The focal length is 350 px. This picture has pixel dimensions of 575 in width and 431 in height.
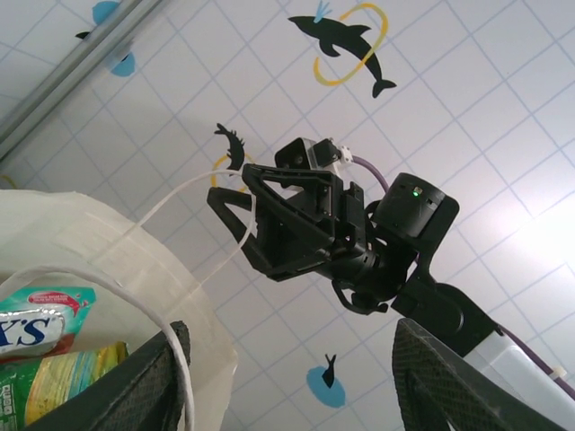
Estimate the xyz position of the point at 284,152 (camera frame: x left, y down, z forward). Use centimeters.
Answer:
(0.2, -6.4, 34.8)

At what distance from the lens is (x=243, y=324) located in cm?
59.9

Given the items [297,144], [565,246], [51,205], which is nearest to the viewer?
[51,205]

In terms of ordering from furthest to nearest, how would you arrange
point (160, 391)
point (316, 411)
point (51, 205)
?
point (316, 411)
point (51, 205)
point (160, 391)

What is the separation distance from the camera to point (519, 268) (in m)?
0.537

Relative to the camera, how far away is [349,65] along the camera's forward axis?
0.533m

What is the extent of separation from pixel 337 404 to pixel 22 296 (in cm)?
52.4

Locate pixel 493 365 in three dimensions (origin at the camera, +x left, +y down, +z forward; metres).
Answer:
(-0.163, 0.116, 0.273)

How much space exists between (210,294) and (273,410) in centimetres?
23.3

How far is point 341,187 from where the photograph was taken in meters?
0.291

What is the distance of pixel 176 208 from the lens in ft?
1.932

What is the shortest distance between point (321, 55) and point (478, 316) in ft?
1.403

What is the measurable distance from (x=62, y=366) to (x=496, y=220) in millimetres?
566

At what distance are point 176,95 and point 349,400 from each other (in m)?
0.584

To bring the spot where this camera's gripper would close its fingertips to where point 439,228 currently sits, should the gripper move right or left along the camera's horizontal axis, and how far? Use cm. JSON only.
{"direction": "right", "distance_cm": 12.1}

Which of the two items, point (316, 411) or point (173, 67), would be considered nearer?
point (173, 67)

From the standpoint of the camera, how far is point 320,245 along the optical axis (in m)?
0.255

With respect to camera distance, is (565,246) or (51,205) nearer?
(51,205)

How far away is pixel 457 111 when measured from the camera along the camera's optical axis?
52.3 cm

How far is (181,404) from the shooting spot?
0.086 m

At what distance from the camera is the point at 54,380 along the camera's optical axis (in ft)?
0.698

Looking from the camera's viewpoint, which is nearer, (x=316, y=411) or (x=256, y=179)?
(x=256, y=179)

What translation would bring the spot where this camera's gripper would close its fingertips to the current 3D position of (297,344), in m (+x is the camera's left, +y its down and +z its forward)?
(-0.018, 0.182, 0.499)

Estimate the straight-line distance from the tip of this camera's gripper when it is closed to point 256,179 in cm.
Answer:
16.4

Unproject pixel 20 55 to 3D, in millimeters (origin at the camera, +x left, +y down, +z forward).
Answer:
(375, -228, 491)

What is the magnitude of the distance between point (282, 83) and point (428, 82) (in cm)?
21.9

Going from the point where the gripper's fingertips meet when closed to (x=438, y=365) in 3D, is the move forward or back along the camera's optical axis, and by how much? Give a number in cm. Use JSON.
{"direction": "back", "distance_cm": 2.8}
